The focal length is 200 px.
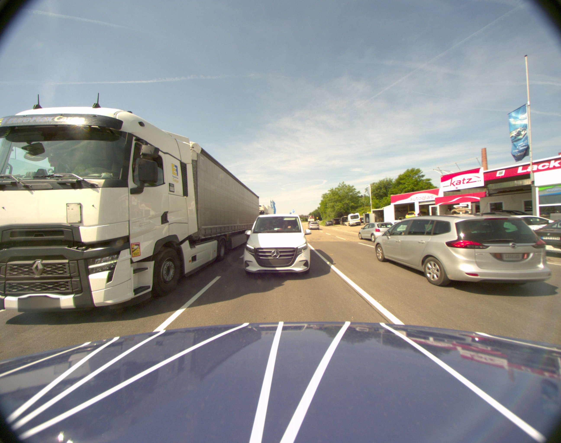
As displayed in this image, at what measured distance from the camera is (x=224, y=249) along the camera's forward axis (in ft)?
28.4

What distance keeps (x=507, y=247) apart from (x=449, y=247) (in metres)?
1.04

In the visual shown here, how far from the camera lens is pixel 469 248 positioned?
368 cm

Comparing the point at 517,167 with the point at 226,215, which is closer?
the point at 226,215

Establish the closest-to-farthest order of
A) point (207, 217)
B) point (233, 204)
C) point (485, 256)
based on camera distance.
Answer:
point (485, 256) < point (207, 217) < point (233, 204)

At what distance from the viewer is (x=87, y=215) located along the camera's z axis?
2965 millimetres

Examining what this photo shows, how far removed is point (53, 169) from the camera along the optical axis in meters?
4.06

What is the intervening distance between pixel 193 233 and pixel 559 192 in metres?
21.7

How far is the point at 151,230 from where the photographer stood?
389cm

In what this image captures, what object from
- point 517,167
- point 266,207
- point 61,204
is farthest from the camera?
point 266,207

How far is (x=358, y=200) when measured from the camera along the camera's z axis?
57.2 m

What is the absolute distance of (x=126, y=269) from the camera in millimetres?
3284

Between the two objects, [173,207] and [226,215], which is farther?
[226,215]

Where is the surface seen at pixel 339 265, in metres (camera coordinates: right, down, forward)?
(2.16, 1.58, 7.42)

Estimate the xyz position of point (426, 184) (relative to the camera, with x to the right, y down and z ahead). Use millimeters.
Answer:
(28805, -7755, 39107)

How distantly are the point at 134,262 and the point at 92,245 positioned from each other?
65 cm

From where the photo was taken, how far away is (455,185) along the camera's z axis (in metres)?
17.7

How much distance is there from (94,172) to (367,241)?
15.3 m

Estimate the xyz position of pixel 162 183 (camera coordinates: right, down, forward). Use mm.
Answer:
(-2578, -862, 4264)

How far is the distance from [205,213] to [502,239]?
6.91 metres

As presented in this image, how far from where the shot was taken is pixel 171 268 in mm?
4465

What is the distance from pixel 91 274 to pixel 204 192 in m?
3.79

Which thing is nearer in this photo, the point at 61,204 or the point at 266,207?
the point at 61,204
